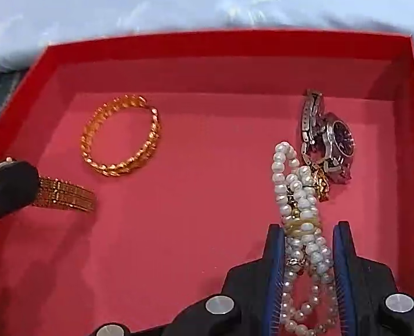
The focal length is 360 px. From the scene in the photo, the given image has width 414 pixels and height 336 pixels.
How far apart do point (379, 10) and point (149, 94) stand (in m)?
0.160

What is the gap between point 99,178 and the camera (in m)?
0.219

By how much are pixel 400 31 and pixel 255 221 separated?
0.139m

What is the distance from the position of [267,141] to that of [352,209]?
6.1 cm

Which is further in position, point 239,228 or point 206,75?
point 206,75

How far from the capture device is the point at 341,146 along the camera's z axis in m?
0.166

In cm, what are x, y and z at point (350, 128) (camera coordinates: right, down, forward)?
(7.8, -2.2, 18.6)

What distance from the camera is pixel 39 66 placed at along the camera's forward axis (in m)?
0.232

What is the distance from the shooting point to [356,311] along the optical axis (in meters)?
0.075

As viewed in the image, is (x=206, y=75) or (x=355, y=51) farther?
(x=206, y=75)

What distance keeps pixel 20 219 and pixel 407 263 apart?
0.230m

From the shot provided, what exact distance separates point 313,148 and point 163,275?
100 millimetres

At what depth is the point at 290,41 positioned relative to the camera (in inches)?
6.97

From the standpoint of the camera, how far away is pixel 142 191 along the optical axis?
20.4 centimetres

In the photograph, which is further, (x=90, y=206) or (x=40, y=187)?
(x=90, y=206)

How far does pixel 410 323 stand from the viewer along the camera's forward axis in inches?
2.54

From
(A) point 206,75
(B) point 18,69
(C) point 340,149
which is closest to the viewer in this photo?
(C) point 340,149

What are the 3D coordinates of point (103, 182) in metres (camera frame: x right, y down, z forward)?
(-0.065, 0.009, 0.216)

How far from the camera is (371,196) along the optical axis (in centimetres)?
16.2

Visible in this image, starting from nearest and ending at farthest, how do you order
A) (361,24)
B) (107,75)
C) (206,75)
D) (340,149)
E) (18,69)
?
(340,149) < (361,24) < (206,75) < (107,75) < (18,69)

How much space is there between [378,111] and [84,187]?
0.183 meters

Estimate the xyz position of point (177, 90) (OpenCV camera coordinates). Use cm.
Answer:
(-2.1, -5.0, 23.2)

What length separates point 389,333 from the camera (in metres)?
0.067
